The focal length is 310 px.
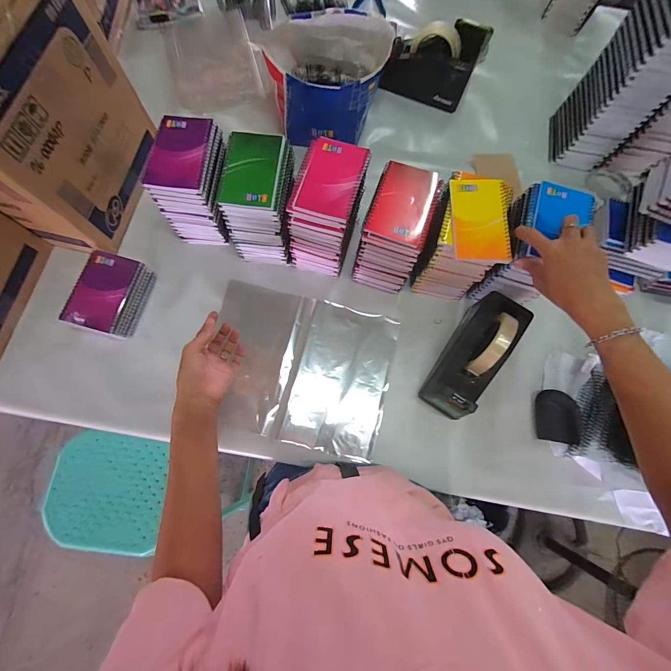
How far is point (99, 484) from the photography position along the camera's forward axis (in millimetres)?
692

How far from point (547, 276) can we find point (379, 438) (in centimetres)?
33.9

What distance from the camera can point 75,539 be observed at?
669 millimetres

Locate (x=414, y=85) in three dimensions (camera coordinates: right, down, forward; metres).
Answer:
(0.164, -0.519, 0.652)

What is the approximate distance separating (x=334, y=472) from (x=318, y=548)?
0.656 ft

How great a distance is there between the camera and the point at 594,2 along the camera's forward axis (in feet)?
2.19

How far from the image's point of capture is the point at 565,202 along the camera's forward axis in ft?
1.50

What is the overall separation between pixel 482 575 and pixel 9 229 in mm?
753

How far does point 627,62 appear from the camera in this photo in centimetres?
49.7

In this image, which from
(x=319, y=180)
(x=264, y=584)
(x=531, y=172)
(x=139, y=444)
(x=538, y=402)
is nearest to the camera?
(x=264, y=584)

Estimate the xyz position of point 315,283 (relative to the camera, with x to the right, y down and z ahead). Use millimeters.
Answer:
(-38, -96, 586)

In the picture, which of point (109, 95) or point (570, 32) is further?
point (570, 32)

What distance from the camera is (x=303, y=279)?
0.59 metres

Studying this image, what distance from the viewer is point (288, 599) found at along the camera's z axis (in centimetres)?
20.2

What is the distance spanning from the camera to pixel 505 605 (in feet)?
0.68

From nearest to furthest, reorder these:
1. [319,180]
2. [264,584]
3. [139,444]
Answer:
[264,584], [319,180], [139,444]

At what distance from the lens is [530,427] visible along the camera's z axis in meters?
0.54

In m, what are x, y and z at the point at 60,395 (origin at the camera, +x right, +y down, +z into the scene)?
(-0.450, 0.099, 0.514)

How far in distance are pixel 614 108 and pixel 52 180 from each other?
0.89m

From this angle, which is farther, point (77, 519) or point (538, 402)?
point (77, 519)

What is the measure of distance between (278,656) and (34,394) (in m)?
0.58

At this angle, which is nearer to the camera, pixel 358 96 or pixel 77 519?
pixel 358 96

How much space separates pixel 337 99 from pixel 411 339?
43.8 cm
